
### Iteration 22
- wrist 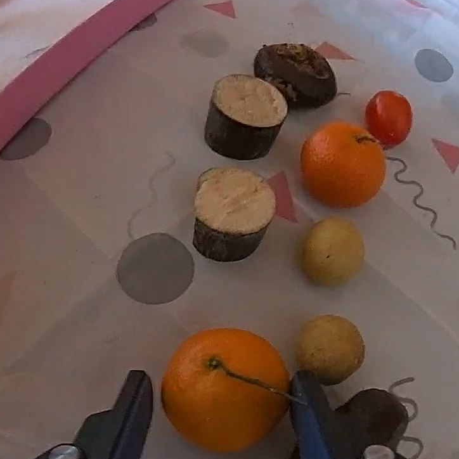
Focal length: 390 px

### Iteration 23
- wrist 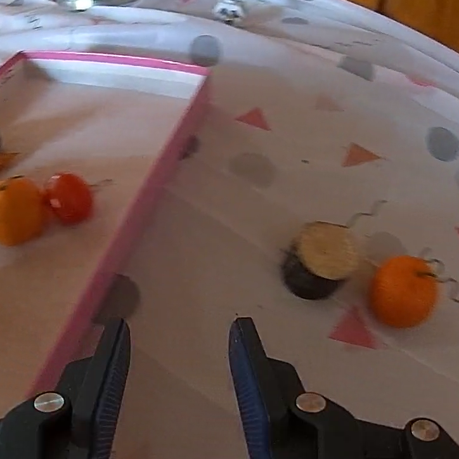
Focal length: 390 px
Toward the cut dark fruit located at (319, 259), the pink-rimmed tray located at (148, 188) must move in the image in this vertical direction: down.
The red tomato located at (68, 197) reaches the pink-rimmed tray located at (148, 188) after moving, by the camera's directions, 5 centimetres to the right, 0 centimetres up and 0 centimetres forward.
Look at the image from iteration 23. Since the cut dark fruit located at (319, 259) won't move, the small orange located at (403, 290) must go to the left in the image to meet it.
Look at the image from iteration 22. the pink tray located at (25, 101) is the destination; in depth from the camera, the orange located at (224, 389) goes farther
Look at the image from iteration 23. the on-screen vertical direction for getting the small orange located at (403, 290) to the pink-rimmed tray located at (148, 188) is up
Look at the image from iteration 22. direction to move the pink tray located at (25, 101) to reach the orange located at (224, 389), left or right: right
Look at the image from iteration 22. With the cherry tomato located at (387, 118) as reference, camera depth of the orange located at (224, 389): closer.
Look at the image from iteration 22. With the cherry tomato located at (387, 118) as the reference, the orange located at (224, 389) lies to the left in the picture.
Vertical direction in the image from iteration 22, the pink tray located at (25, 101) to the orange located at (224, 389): down.
